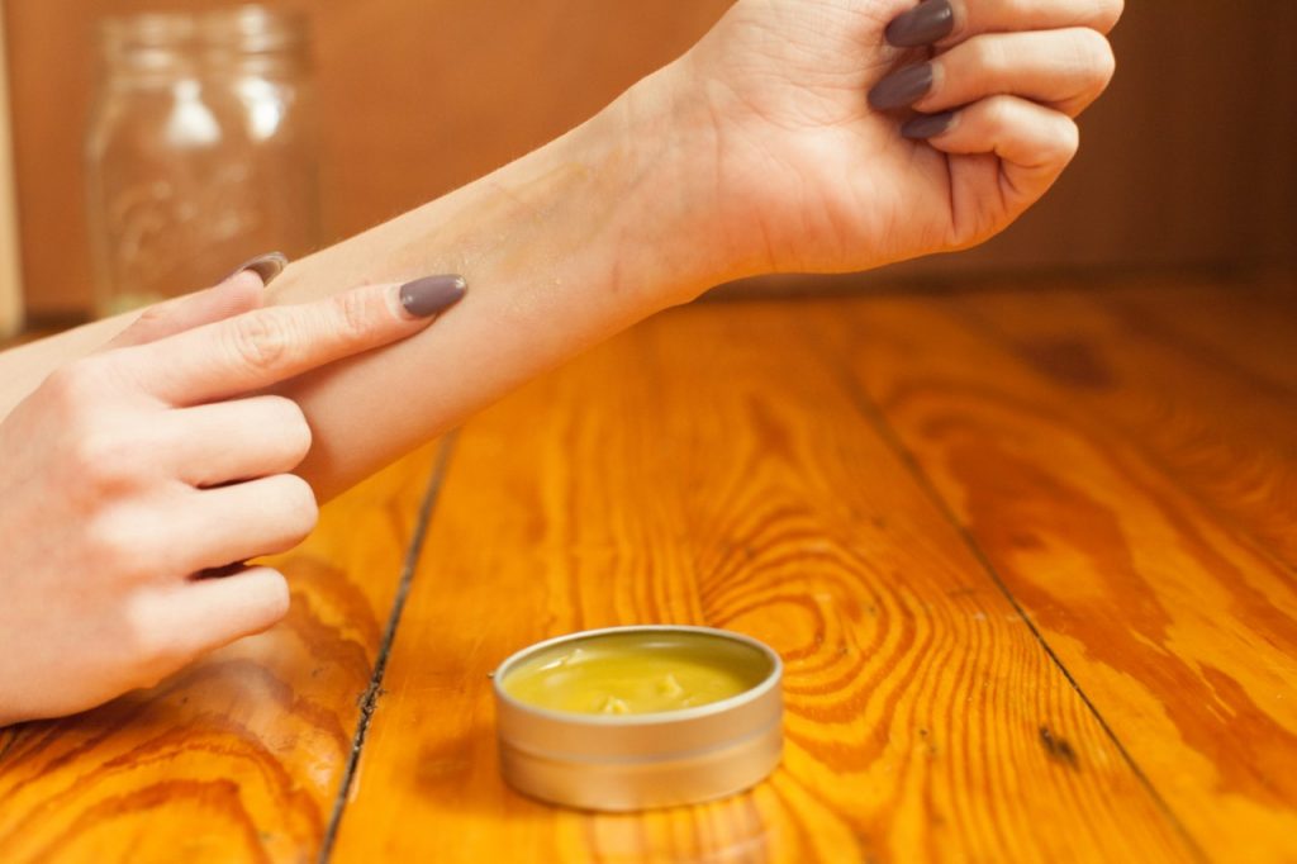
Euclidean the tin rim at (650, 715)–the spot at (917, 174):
19 centimetres
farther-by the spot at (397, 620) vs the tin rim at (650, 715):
15 centimetres
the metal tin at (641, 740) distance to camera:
54 centimetres
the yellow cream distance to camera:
59 centimetres
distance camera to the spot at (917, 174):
65 centimetres
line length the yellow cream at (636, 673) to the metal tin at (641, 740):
5 centimetres
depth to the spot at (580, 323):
65 centimetres
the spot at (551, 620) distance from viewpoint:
69 centimetres
